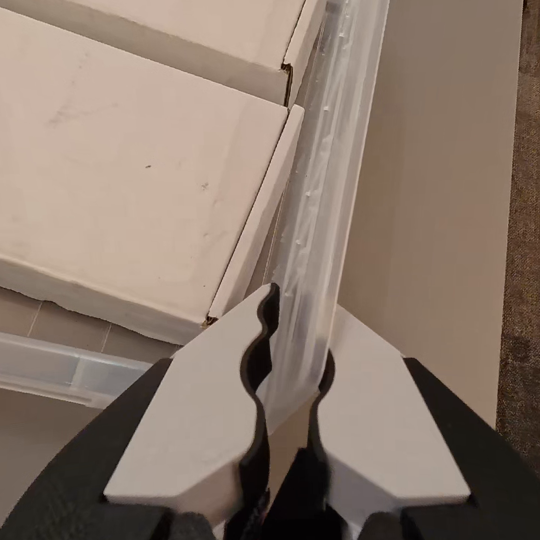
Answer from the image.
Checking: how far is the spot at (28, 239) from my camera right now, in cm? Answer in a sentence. Relative to the camera, the spot at (28, 239) sits at a depth of 14.7 cm.
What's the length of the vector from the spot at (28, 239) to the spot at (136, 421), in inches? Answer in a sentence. The spot at (136, 421) lies at a distance from the spot at (28, 239) of about 4.1 in.
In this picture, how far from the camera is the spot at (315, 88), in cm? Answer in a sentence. From the viewpoint of this photo, the spot at (315, 88) is 25.7 cm away.
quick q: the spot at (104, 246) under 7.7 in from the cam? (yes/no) yes
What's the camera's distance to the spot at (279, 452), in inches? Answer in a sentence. The distance between the lens and the spot at (279, 452) is 6.6 in.
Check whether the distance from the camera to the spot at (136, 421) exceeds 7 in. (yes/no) no
